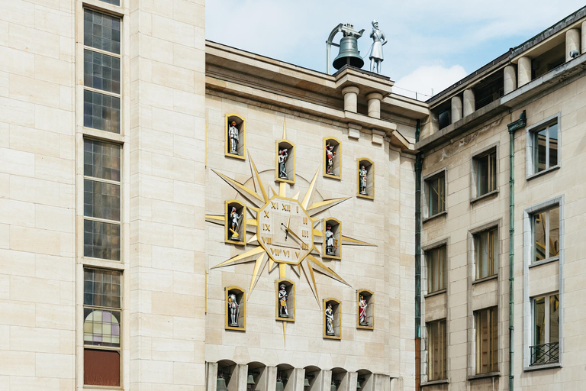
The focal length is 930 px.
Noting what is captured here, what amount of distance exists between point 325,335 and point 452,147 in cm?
1124

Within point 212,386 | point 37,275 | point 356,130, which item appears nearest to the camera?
point 37,275

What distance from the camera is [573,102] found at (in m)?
37.6

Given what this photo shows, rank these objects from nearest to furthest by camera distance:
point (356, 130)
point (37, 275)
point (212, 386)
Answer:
point (37, 275), point (212, 386), point (356, 130)

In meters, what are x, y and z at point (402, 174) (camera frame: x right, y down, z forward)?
(5.36, -1.03, 45.69)

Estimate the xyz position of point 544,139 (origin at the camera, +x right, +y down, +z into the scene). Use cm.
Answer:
(1057, -236, 3925)

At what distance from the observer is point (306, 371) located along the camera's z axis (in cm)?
3950

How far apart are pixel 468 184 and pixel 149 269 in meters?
16.9

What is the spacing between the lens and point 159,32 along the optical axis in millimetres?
34188

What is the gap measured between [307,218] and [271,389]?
7.50 meters

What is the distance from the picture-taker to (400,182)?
45406 mm

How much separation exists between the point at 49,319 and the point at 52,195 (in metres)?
4.06

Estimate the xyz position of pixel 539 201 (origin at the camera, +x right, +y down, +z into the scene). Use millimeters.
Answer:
(10121, 235, 38406)

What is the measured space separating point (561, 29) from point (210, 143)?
50.6ft

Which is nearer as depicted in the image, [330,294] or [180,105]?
[180,105]

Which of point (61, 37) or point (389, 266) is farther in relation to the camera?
point (389, 266)

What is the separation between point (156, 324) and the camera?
31844 millimetres

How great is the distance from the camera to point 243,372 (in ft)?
122

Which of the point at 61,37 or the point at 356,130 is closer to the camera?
the point at 61,37

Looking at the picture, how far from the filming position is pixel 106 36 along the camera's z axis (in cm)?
3359

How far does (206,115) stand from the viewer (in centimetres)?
3866

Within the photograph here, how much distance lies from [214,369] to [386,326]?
29.9 feet

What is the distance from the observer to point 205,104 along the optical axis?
1519 inches
